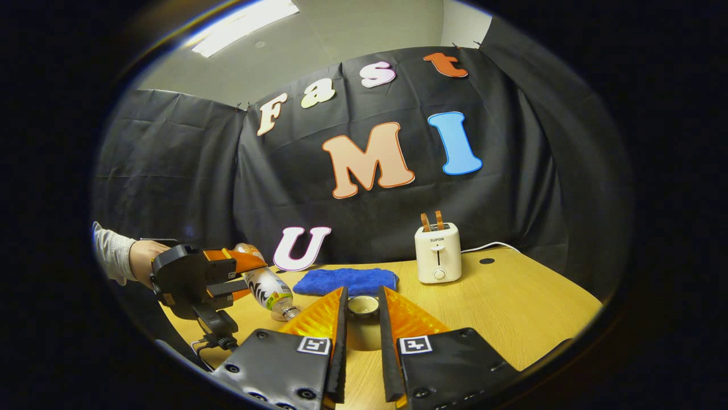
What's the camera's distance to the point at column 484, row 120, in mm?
585
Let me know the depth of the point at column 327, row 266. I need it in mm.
849
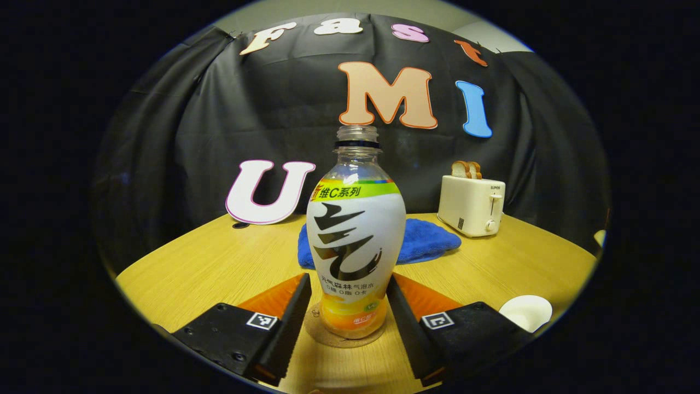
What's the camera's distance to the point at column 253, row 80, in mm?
477
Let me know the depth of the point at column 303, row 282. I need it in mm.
122
